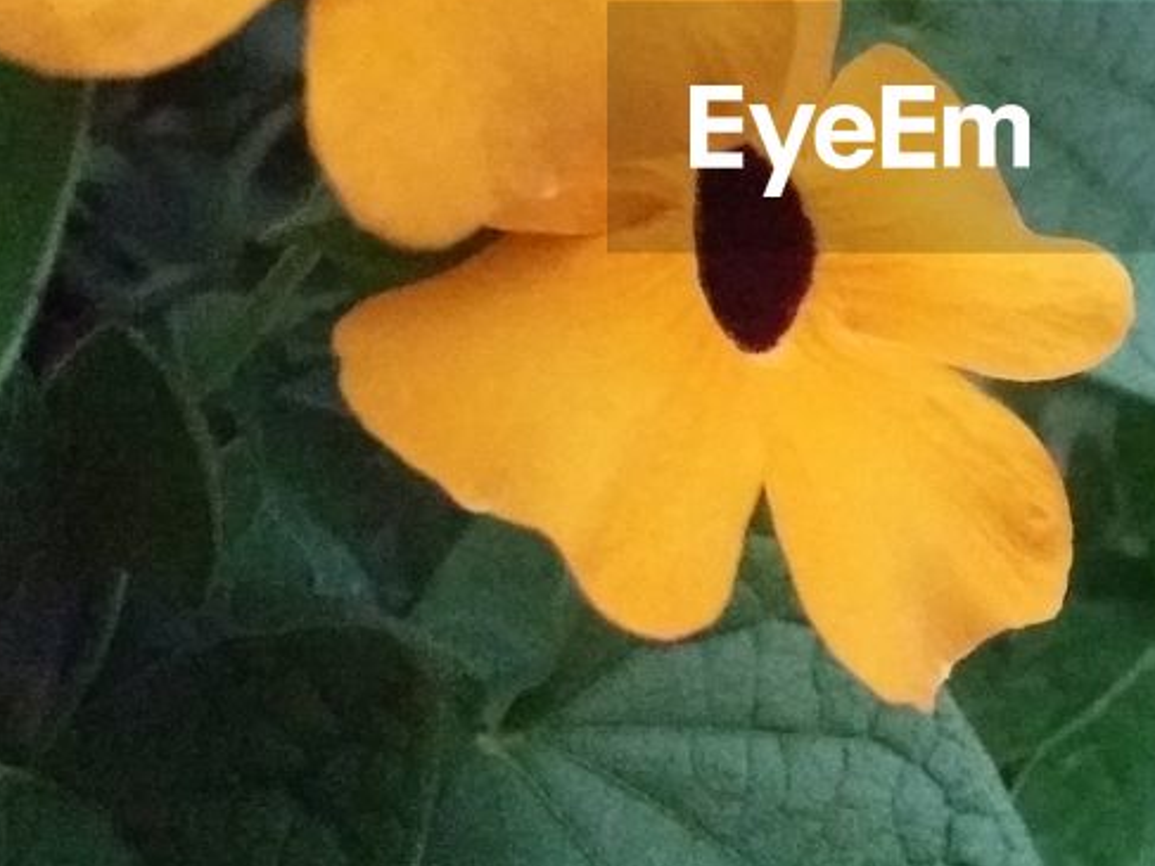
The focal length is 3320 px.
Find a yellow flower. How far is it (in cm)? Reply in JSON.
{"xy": [762, 383], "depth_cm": 14.3}
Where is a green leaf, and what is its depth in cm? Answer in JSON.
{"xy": [1149, 155], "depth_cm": 19.2}
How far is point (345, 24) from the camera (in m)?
0.126
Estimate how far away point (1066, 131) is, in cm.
19.2
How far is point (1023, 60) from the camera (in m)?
0.194
